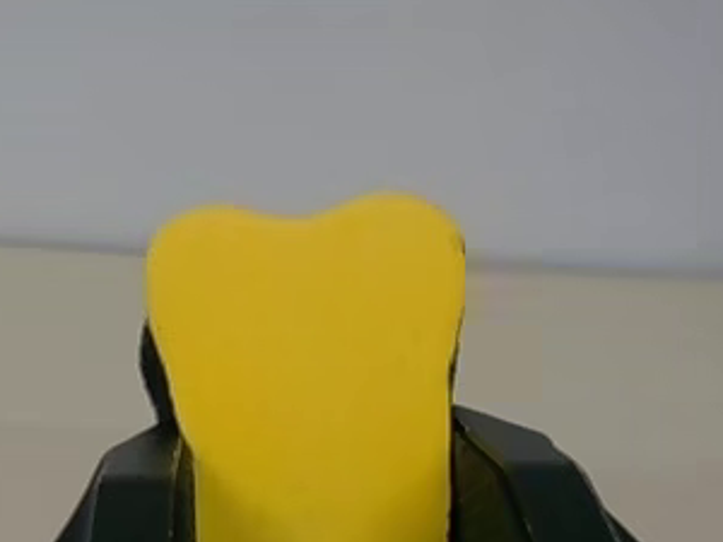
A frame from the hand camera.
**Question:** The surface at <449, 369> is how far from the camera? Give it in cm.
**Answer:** 9.7 cm

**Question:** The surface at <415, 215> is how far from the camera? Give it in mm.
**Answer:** 102 mm

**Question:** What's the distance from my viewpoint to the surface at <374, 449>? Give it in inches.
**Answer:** 3.6 in

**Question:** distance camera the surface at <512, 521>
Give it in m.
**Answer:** 0.076 m

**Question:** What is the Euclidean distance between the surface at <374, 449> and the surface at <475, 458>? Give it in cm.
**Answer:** 1.0 cm

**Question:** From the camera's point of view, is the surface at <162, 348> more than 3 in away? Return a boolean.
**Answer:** True

